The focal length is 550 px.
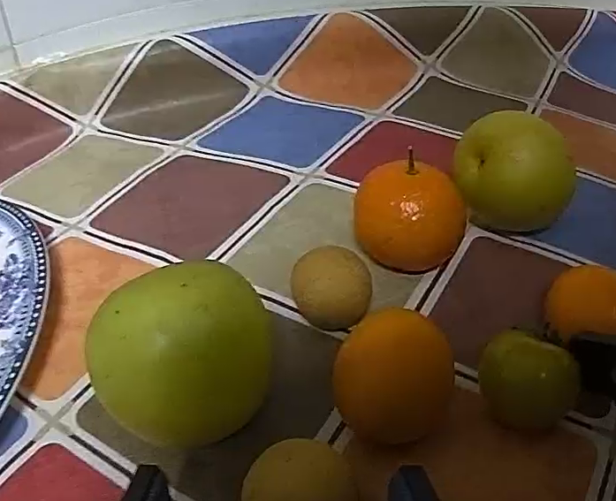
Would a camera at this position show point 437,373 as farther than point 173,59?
No

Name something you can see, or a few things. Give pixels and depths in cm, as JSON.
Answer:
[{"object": "small brown-green fruit", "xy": [299, 496], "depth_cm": 11.1}, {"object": "big green apple", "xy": [178, 352], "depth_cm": 12.1}, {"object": "stemmed mandarin", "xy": [407, 214], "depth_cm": 18.1}, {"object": "blue-rimmed white plate", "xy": [19, 304], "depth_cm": 17.6}, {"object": "tan fruit", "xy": [330, 287], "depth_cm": 16.6}, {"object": "orange", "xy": [595, 301], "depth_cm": 14.9}]

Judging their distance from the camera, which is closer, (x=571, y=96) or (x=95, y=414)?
(x=95, y=414)

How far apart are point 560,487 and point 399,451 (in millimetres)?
47

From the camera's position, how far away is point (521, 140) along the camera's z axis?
19.2 centimetres

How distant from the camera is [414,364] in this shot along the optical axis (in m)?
0.13

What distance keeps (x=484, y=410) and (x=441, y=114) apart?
0.20 m

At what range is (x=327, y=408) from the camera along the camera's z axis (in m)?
0.15

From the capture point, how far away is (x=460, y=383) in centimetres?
15.7

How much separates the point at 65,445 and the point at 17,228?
0.369 feet

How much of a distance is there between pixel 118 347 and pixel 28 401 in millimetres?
62

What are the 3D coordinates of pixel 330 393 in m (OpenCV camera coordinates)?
(0.007, 0.042, 0.156)

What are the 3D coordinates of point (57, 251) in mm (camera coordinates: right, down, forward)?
(-107, -2, 216)

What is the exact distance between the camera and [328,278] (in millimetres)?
167

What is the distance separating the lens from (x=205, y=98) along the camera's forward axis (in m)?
0.32

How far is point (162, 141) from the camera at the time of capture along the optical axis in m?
0.29

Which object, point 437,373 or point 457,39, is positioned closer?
point 437,373

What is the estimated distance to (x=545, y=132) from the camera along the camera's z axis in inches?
7.71
